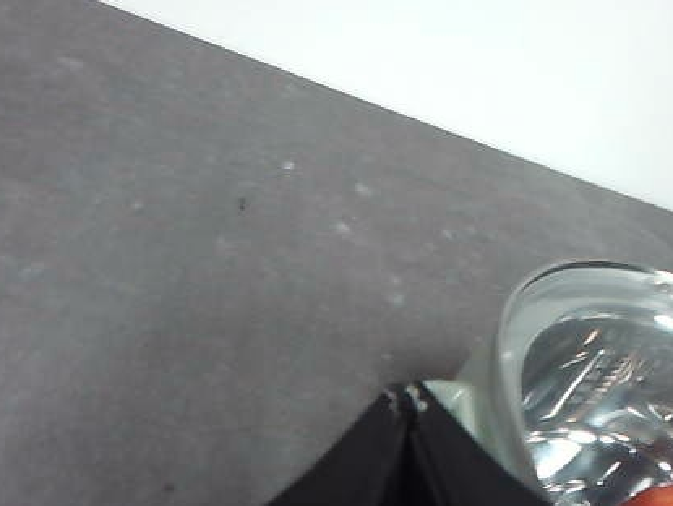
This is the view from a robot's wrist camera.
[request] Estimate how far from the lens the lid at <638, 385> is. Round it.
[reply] It's about 34 centimeters away.
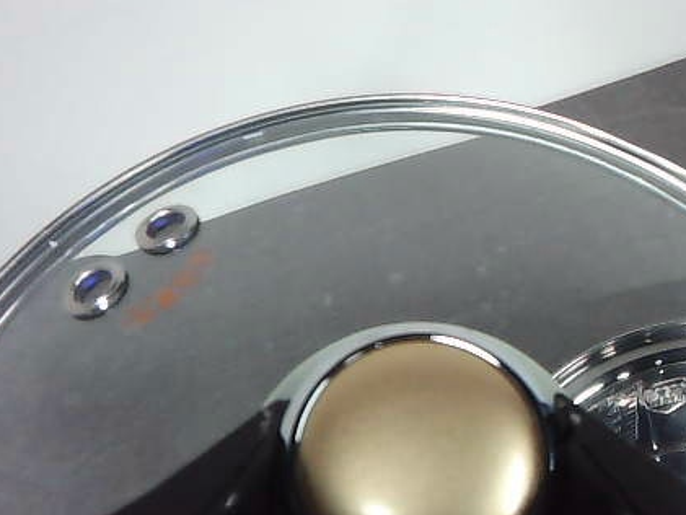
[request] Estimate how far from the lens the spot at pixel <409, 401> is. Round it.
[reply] It's about 11 centimeters away.
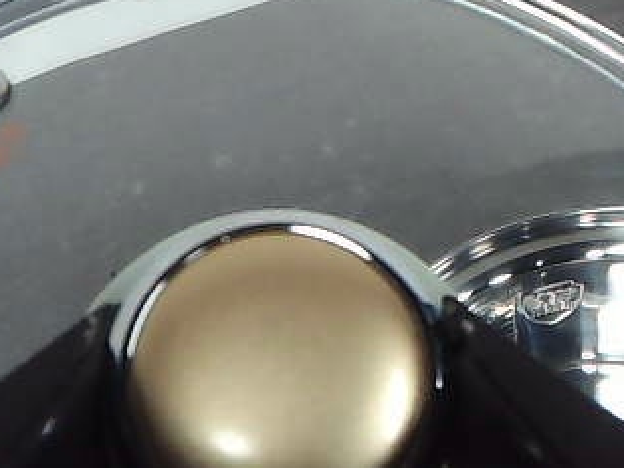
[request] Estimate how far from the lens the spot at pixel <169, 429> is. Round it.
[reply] It's about 11 centimeters away.
